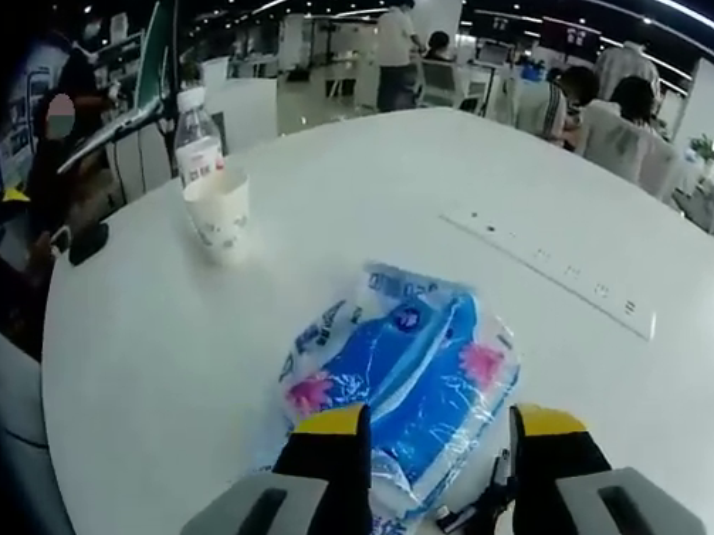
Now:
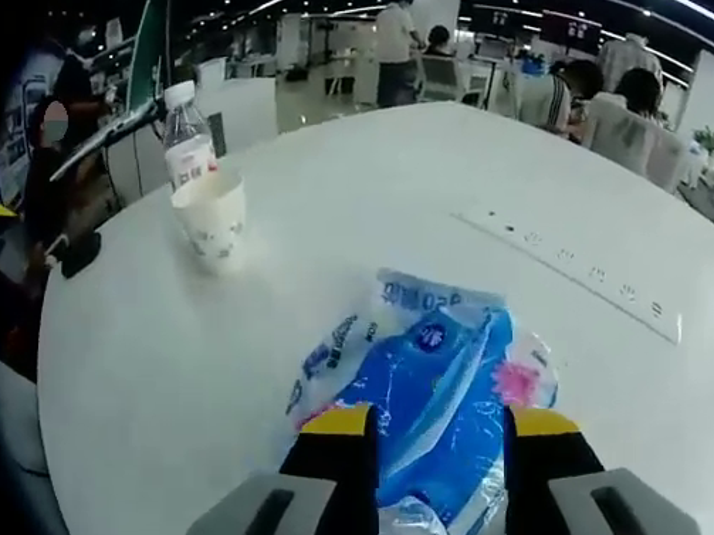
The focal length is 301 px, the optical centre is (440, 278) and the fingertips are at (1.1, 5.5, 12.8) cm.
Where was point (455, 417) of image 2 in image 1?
[421, 384]
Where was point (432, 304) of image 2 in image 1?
[411, 292]
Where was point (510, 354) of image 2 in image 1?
[477, 336]
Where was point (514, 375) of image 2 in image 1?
[480, 355]
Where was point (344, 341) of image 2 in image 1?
[332, 322]
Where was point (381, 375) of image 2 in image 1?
[362, 351]
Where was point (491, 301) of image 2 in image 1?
[462, 289]
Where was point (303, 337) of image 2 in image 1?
[296, 318]
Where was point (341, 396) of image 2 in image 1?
[327, 367]
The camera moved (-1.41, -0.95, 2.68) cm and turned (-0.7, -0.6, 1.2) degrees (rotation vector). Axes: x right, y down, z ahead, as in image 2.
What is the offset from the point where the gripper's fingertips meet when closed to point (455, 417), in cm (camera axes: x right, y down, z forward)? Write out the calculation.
In image 1: (421, 384)
Lens distortion: too large to triangulate
Depth ≈ 14.2 cm
Right of the camera ≈ 0.8 cm
Down from the camera ≈ 7.1 cm
Offset = (right, down, depth) - fingertips = (0.8, 7.1, 14.2) - (1.1, 5.5, 12.8) = (-0.3, 1.6, 1.4) cm
Between the fingers? maybe
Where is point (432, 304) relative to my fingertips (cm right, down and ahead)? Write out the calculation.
In image 1: (411, 292)
Lens distortion: too large to triangulate
Depth ≈ 21.5 cm
Right of the camera = (x - centre x) × depth / focal length = (432 - 440) × 21.5 / 301 = -0.6 cm
Down from the camera = (y - centre y) × depth / focal length = (304 - 278) × 21.5 / 301 = 1.9 cm
Offset = (right, down, depth) - fingertips = (-0.6, 1.9, 21.5) - (1.1, 5.5, 12.8) = (-1.7, -3.6, 8.7) cm
Between the fingers? no
